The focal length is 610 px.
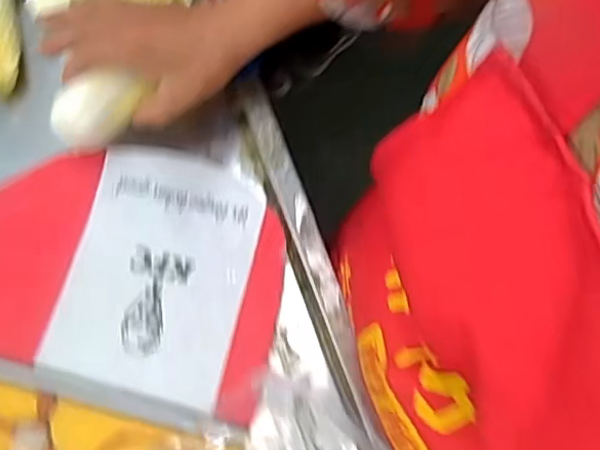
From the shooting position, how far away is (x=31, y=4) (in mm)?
479

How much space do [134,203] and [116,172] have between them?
1.13 inches

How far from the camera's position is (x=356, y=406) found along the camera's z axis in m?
0.44

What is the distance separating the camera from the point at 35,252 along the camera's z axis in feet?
1.51

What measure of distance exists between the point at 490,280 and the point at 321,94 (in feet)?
3.57

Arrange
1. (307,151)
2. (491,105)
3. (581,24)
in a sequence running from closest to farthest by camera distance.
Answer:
(581,24) → (491,105) → (307,151)

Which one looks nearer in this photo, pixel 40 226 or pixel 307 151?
pixel 40 226

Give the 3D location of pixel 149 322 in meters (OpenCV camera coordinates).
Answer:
(-0.114, 0.073, 0.457)

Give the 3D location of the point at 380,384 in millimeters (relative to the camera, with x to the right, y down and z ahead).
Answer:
(43, 87, 340)

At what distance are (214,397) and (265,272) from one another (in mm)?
100

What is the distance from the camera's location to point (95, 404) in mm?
432

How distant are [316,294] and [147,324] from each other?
12.9cm

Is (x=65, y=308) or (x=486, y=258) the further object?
(x=65, y=308)

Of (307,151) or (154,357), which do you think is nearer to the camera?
(154,357)

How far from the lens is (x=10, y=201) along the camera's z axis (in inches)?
18.45

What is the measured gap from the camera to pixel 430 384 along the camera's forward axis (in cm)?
30.1

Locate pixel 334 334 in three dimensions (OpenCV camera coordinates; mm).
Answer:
(24, 77, 436)

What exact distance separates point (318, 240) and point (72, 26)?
245 mm

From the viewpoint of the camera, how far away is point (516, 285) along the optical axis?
0.687 feet

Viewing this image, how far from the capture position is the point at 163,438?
1.401 feet

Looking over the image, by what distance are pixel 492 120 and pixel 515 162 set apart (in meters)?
0.02

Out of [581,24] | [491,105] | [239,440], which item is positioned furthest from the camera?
[239,440]

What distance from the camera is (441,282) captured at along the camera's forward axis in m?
0.24
